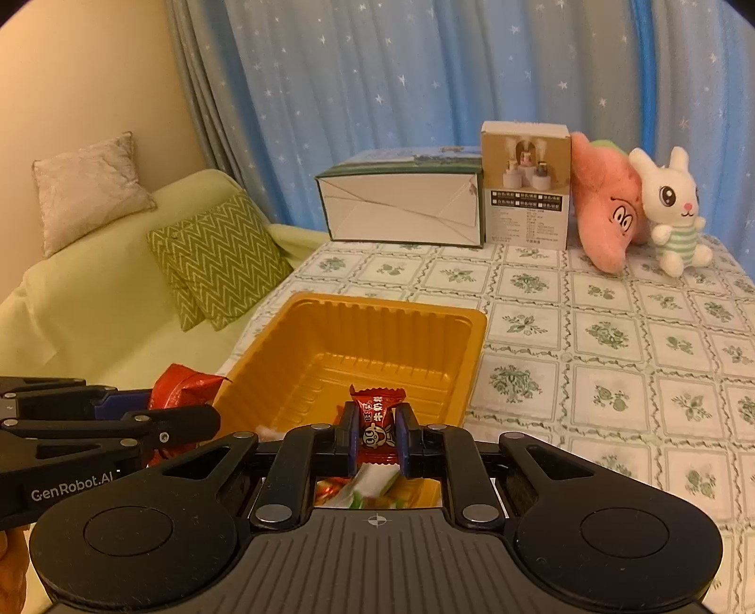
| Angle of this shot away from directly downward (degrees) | 54 |
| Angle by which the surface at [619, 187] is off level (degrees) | 67 |
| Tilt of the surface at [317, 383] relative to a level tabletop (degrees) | 1 |
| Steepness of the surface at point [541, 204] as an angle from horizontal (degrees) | 88 |
